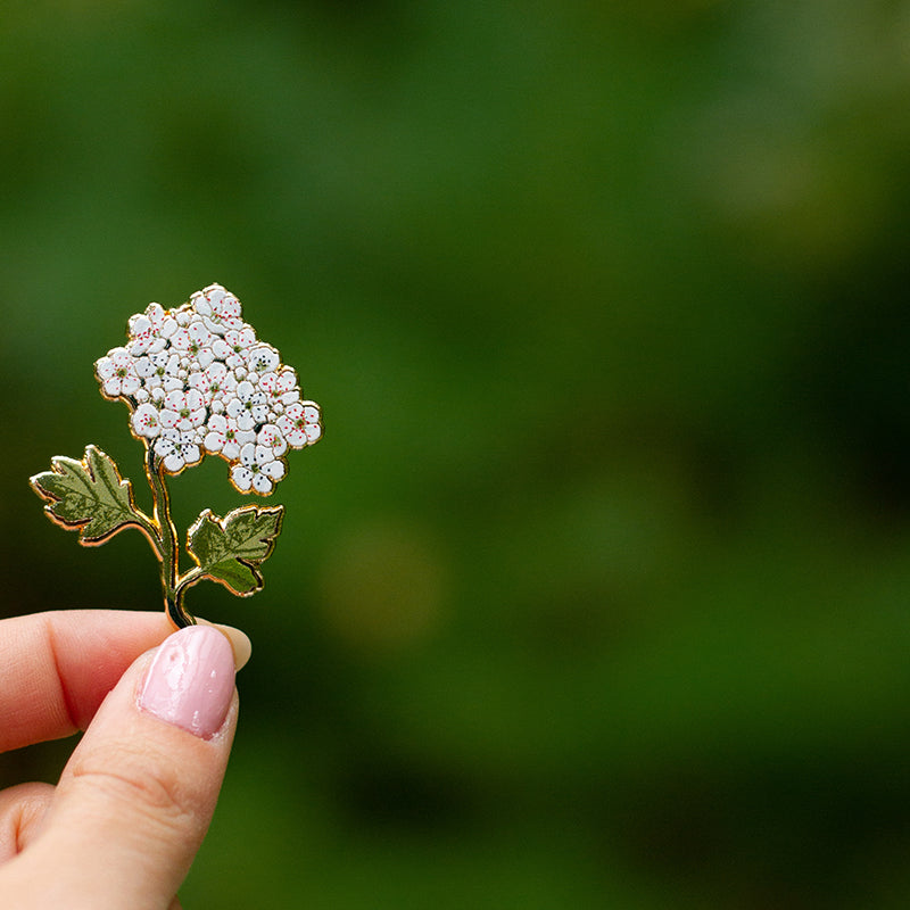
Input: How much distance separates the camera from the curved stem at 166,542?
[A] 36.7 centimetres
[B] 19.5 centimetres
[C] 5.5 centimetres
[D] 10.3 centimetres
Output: B
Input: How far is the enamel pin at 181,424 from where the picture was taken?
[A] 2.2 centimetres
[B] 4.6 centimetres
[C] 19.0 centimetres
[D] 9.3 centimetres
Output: C
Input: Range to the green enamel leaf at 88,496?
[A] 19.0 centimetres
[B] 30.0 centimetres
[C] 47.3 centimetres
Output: A
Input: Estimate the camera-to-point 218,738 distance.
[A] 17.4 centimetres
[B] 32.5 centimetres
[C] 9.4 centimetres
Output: A
